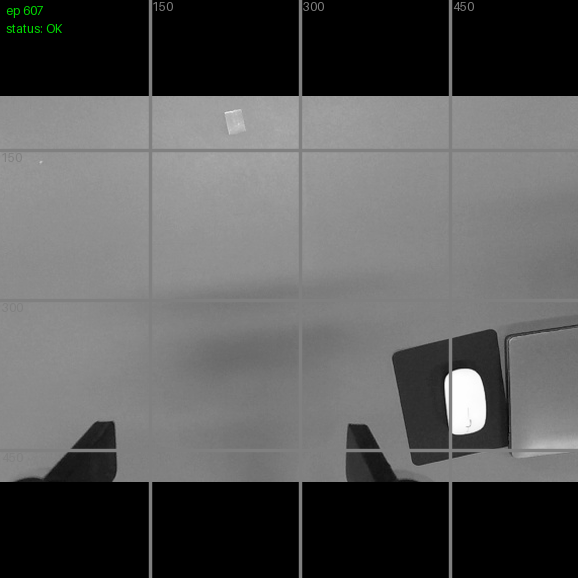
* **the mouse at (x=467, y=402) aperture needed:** 6 cm
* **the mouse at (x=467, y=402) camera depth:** 60 cm
